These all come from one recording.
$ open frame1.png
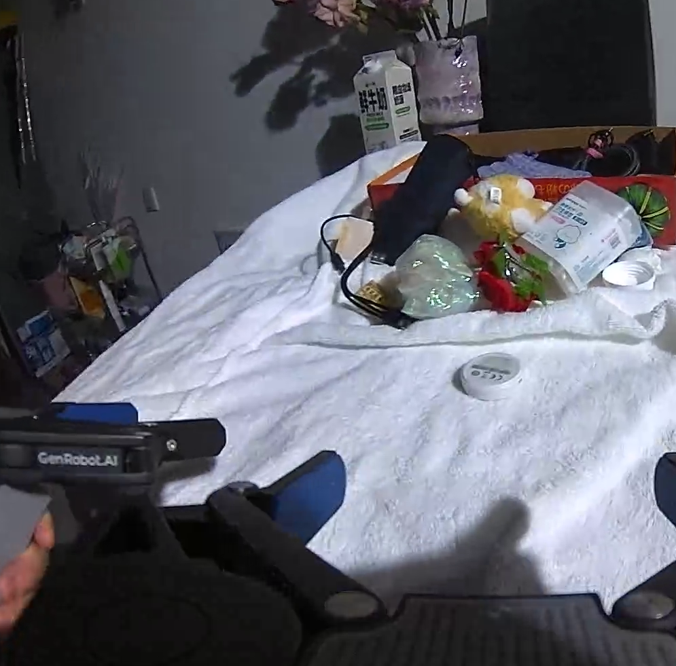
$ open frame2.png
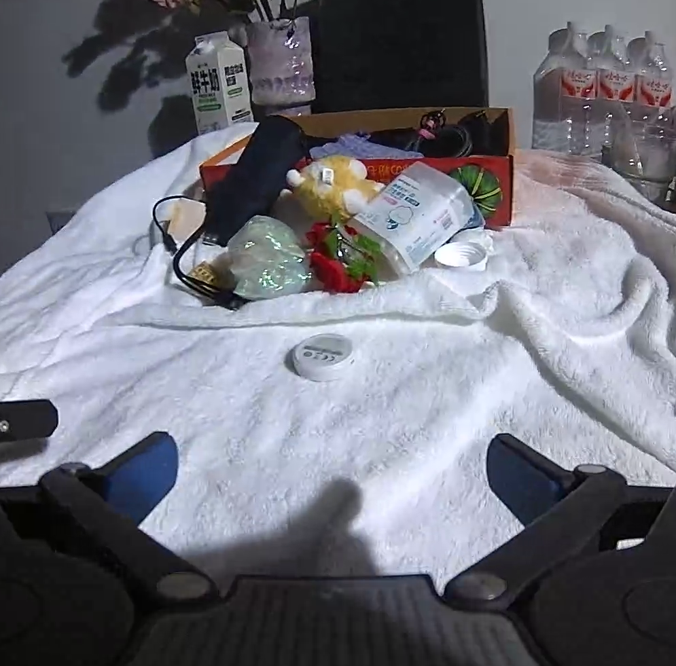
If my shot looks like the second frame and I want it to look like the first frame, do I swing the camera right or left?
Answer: Left
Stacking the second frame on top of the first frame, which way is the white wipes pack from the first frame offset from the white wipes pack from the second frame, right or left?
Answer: Right
